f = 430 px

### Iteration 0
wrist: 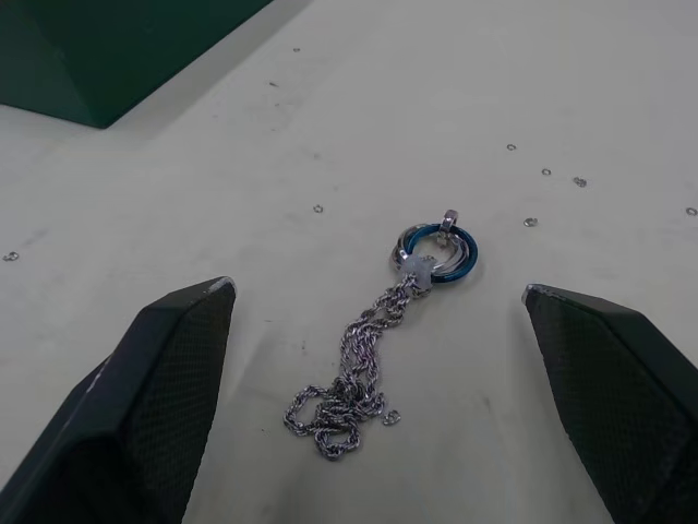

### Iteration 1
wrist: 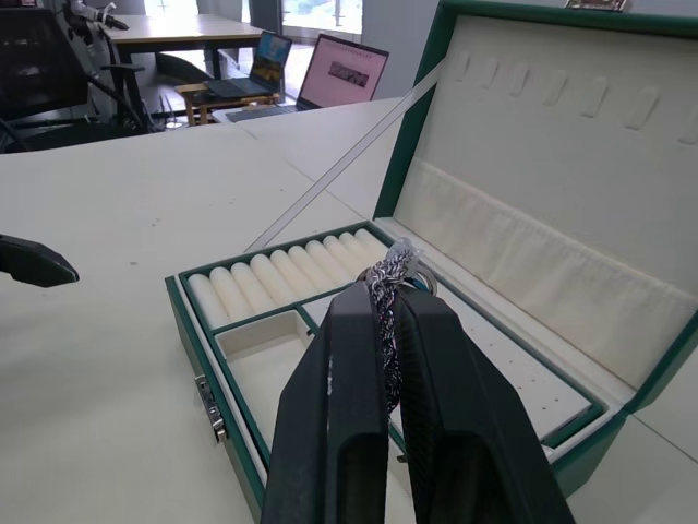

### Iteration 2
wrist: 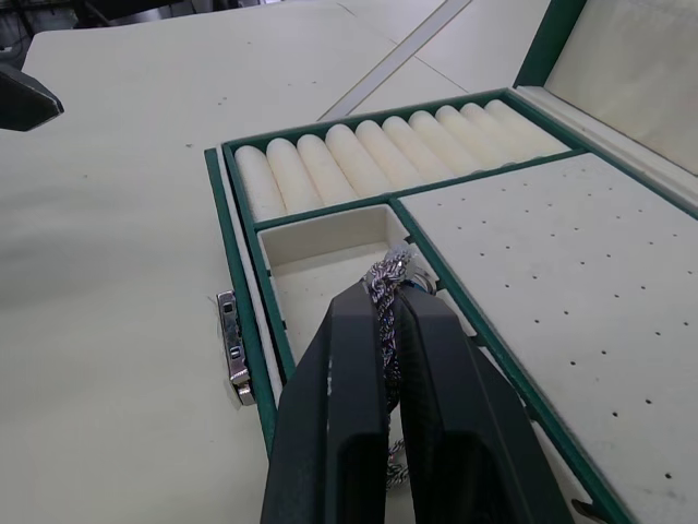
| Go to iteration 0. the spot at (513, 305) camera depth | 11 centimeters |
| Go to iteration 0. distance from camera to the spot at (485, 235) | 13 centimeters |
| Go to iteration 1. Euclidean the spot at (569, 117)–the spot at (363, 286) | 22 centimeters |
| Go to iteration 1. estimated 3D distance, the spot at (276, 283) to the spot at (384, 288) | 20 centimeters |
